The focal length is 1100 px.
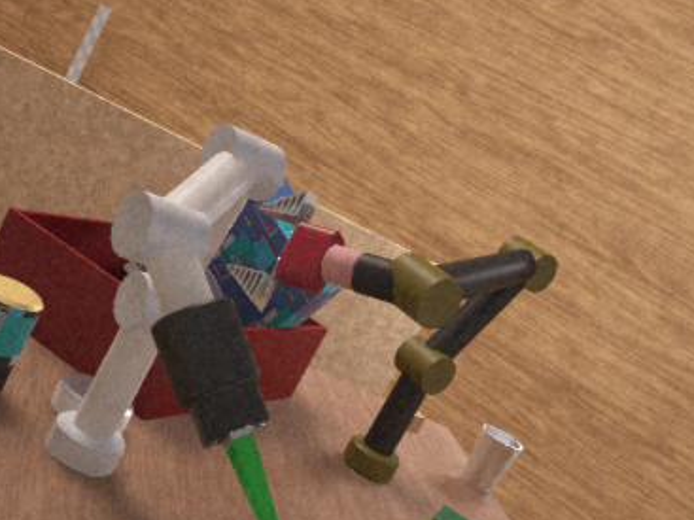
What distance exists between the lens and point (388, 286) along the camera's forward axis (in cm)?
111.4

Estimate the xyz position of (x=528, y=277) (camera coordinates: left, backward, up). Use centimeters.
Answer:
(-24.1, -145.5, -2.3)

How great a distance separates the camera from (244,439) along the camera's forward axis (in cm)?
83.2

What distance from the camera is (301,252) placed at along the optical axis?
3.832 ft

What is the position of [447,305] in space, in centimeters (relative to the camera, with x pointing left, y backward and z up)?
(-10.1, -110.5, -4.6)

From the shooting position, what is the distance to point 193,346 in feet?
2.798

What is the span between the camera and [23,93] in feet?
6.521

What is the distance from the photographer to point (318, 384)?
1.780m

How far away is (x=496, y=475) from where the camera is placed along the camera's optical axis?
65.70 inches

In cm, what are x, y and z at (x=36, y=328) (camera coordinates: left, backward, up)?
(37.8, -133.8, -8.3)

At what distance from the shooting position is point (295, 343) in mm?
1545

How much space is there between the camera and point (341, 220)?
7.123 feet
